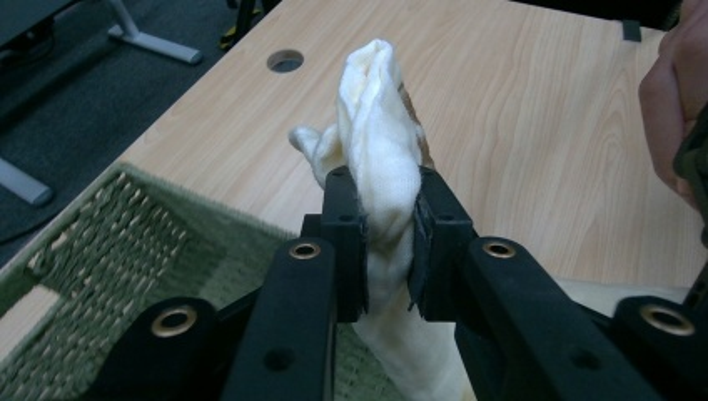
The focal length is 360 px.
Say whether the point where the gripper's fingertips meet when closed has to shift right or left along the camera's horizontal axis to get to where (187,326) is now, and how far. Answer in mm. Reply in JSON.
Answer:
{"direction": "left", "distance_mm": 37}

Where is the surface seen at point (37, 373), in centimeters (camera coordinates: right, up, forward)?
(-21.5, -11.7, 24.5)

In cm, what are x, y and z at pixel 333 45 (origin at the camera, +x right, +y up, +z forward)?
(-2.9, 21.2, 49.5)

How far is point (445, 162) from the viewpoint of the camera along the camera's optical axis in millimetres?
378

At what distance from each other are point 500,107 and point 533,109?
0.037 m

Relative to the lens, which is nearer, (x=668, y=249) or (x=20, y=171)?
(x=668, y=249)

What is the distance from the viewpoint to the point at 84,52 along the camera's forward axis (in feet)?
5.440

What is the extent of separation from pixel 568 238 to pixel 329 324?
0.334 m

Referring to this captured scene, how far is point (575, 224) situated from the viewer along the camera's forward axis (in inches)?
13.11

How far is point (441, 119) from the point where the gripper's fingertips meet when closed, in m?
0.327

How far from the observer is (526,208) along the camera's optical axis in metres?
0.345

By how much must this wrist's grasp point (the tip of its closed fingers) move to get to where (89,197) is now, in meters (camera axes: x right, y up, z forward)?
(-0.181, 0.004, 0.121)

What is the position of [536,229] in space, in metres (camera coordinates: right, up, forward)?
(0.168, -0.027, 0.332)

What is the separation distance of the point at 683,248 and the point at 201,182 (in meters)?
0.459

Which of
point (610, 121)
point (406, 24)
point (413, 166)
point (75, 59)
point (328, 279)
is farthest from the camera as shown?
point (75, 59)

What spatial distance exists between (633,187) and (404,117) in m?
0.349

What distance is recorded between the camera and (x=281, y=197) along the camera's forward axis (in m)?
0.365

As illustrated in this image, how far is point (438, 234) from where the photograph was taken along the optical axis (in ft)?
0.270

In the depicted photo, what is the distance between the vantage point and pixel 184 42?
5.442ft

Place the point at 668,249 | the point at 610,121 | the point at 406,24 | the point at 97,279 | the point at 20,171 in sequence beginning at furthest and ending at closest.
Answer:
the point at 20,171 > the point at 406,24 > the point at 610,121 > the point at 668,249 > the point at 97,279

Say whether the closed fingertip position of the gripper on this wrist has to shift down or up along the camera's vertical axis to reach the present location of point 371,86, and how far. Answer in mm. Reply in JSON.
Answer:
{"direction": "up", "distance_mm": 37}

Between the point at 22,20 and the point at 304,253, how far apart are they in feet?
5.963

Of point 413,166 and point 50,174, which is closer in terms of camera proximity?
point 413,166

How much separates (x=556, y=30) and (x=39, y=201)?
4.966 feet

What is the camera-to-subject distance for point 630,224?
330 millimetres

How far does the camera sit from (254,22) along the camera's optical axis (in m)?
1.639

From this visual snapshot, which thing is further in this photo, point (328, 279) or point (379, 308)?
point (379, 308)
